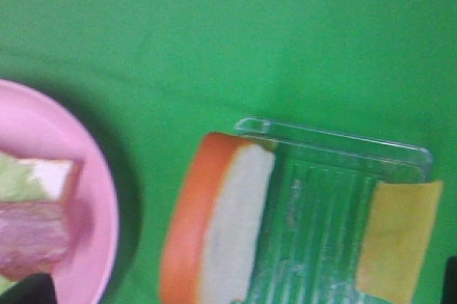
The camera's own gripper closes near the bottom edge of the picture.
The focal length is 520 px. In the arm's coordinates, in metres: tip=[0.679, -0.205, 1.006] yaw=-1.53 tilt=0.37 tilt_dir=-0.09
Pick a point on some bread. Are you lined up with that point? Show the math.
Bread: at (220, 222)
Spot straight below the gripper: (220, 228)
Gap right in the picture ≈ 0.000 m
Gap up in the picture ≈ 0.002 m
Picture right, in the arm's axes = (cos(yaw), sin(yaw)) = (cos(-1.53), sin(-1.53)) = (0.041, -0.999)
Picture up, in the arm's axes = (-sin(yaw), cos(yaw)) = (0.999, 0.041)
Move = gap right * picture right + gap up * picture up = 0.000 * (0.041, -0.999) + 0.002 * (0.999, 0.041) = (0.002, 0.000) m
New position = tip + move = (0.679, -0.205) + (0.002, 0.000) = (0.681, -0.205) m
Length of the move = sqrt(0.002^2 + 0.000^2) = 0.002 m
Lined up (within 0.02 m)? 0.002 < 0.02, so yes
